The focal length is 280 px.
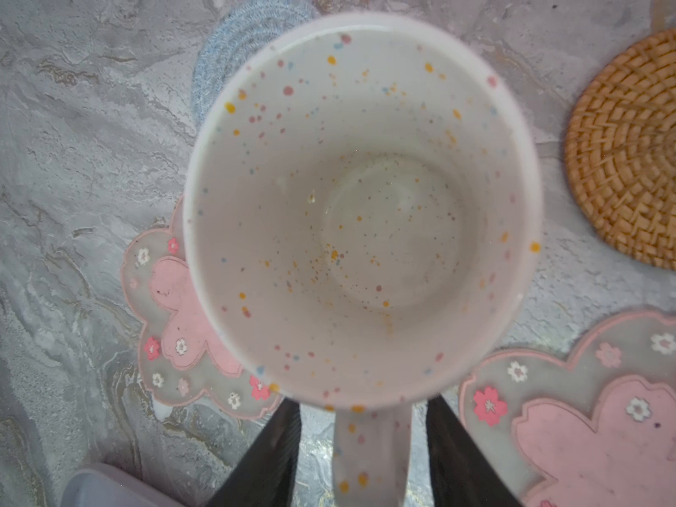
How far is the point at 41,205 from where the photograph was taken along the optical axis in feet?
0.862

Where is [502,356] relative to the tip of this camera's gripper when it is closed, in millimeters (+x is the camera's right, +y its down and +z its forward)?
(81, 3, 51)

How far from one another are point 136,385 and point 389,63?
0.268m

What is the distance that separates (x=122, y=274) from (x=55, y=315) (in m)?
0.081

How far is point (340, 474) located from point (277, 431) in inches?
0.78

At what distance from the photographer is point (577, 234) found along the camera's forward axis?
0.445ft

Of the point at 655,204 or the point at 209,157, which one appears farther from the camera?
the point at 655,204

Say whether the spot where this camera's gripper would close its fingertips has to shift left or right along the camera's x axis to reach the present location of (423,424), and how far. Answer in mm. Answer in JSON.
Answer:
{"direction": "right", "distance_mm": 43}

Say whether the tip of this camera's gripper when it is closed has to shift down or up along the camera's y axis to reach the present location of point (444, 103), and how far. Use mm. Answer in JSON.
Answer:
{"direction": "up", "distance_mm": 85}

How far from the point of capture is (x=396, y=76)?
71 mm

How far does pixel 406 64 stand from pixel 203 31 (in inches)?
8.34

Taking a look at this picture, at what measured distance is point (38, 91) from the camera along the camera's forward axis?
10.47 inches

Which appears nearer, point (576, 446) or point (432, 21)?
point (576, 446)

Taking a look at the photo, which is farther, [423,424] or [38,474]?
[38,474]

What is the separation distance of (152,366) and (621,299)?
296mm

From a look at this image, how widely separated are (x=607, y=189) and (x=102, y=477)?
14.15 inches

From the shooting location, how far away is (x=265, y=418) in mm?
194

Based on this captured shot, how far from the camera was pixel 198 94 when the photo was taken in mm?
203

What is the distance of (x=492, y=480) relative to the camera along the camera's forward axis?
0.194 feet

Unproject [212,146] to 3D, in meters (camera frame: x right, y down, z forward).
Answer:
(-0.031, -0.025, 0.073)

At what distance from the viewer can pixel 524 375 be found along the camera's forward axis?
0.142m

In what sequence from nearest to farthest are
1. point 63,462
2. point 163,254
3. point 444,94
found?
point 444,94, point 163,254, point 63,462

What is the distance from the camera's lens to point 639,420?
4.96 inches

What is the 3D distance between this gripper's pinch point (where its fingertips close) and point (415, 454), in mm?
97

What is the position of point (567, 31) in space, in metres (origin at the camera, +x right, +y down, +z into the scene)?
(0.119, -0.108, 0.136)

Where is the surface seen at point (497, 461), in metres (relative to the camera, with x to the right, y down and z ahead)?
(0.085, 0.104, 0.147)

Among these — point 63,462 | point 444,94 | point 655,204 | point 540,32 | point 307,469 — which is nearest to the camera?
point 444,94
